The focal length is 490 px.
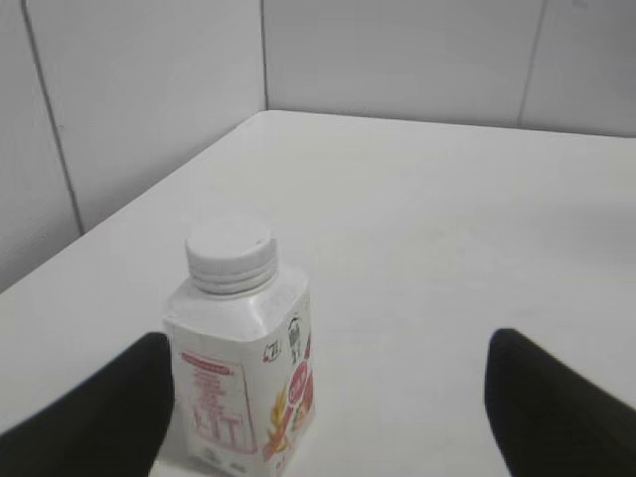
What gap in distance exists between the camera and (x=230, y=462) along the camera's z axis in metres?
0.259

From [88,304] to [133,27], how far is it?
320mm

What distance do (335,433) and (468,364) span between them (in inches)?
4.25

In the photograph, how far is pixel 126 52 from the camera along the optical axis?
0.539 meters

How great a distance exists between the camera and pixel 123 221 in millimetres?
493

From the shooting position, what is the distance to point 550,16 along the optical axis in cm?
64.7

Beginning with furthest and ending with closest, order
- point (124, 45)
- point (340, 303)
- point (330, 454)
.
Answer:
point (124, 45) > point (340, 303) > point (330, 454)

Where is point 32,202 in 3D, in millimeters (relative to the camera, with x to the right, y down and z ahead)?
(-274, -22, 466)

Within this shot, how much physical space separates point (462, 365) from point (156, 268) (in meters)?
0.263

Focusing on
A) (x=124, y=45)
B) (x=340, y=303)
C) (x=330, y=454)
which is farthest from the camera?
(x=124, y=45)

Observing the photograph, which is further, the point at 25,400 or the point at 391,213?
the point at 391,213

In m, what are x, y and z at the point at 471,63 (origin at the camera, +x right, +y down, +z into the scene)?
(0.215, -0.232, 0.702)

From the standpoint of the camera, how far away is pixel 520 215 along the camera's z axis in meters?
0.513

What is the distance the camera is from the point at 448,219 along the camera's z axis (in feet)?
1.655

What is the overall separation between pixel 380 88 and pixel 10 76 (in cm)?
49.9

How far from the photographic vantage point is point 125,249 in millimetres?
450

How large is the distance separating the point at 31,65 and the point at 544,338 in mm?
484

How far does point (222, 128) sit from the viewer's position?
0.752 m

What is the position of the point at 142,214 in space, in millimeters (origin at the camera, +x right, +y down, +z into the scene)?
(-184, -11, 505)

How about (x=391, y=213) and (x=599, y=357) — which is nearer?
(x=599, y=357)

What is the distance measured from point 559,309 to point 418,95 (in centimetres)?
45.0

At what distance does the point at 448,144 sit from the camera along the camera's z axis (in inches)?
26.67

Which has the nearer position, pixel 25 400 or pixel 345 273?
pixel 25 400
